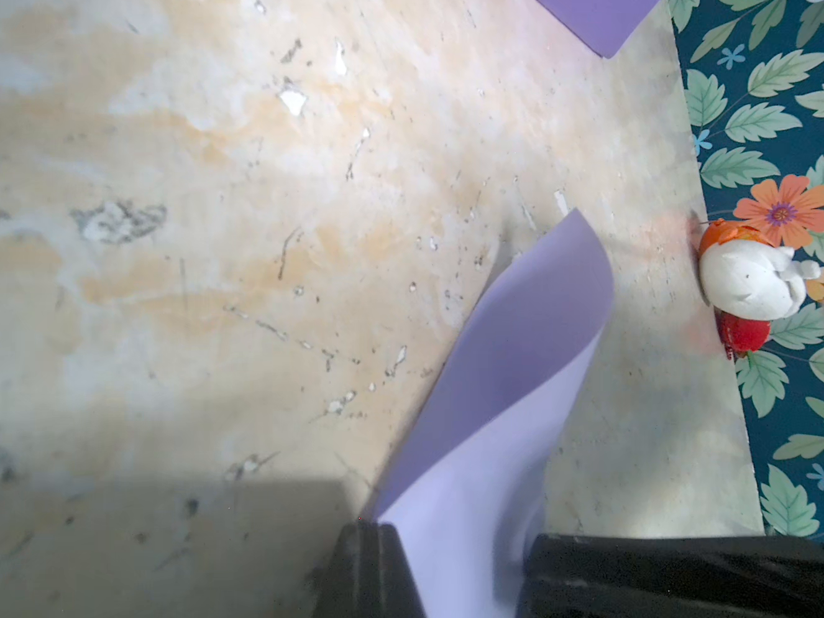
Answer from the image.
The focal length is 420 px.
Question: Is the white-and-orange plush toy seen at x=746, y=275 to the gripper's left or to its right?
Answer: Right.

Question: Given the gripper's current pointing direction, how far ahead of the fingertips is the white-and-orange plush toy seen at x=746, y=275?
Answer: 26.9 cm.

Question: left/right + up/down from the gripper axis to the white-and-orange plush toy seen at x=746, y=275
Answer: 32.4 cm to the right, 4.9 cm down.

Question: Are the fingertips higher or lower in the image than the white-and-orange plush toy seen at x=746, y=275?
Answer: Lower.

